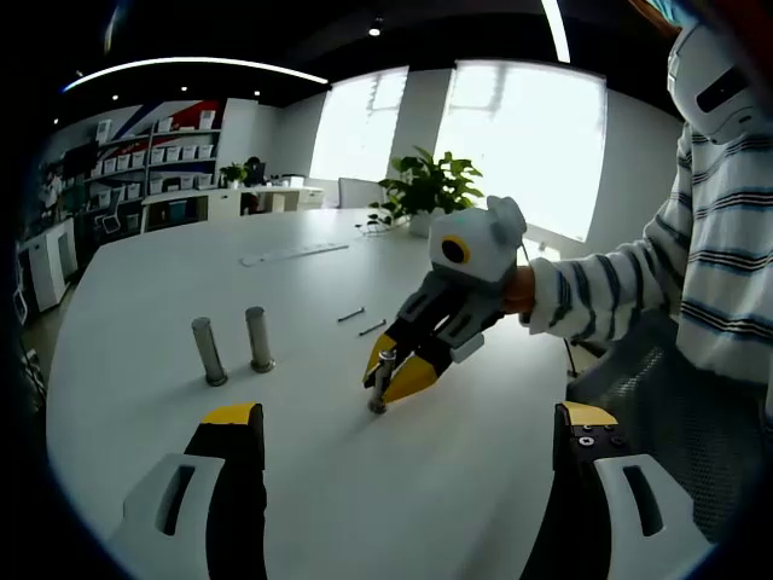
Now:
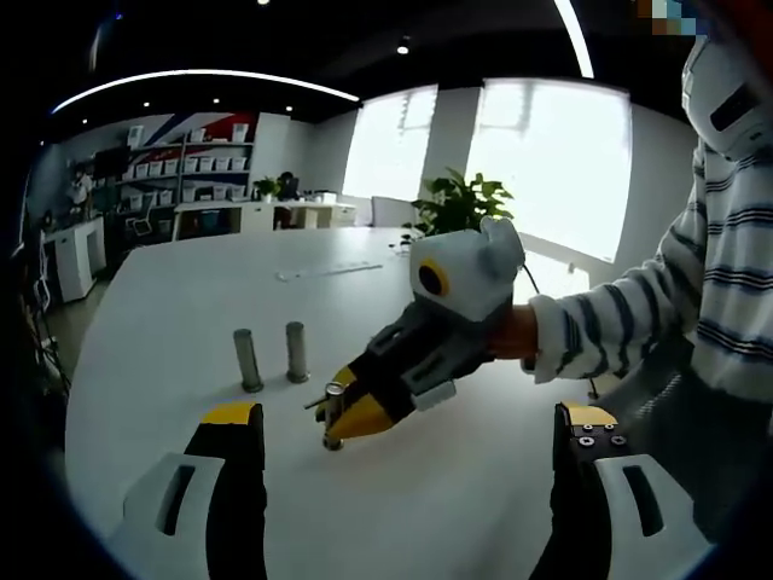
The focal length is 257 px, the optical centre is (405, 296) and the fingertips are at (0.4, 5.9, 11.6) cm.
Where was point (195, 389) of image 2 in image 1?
[160, 387]
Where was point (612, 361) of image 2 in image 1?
[600, 325]
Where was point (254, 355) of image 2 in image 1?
[215, 346]
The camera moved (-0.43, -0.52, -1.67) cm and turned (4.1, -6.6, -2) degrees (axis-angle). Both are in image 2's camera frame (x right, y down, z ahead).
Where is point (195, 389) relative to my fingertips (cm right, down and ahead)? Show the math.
In image 1: (160, 387)
Lens distortion: too large to triangulate
Depth by eye ≈ 18.8 cm
Right of the camera ≈ -22.0 cm
Down from the camera ≈ 9.8 cm
Offset = (right, down, depth) − fingertips = (-22.0, 9.8, 18.8) − (0.4, 5.9, 11.6) = (-22.4, 3.9, 7.2) cm
Would closing now pinch that exact spot? no
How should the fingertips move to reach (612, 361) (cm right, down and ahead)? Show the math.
In image 1: (600, 325)
Lens distortion: too large to triangulate
Depth by eye ≈ 18.7 cm
Right of the camera ≈ 20.6 cm
Down from the camera ≈ 6.5 cm
Offset = (right, down, depth) − fingertips = (20.6, 6.5, 18.7) − (0.4, 5.9, 11.6) = (20.2, 0.6, 7.1) cm
Would closing now pinch that exact spot? no
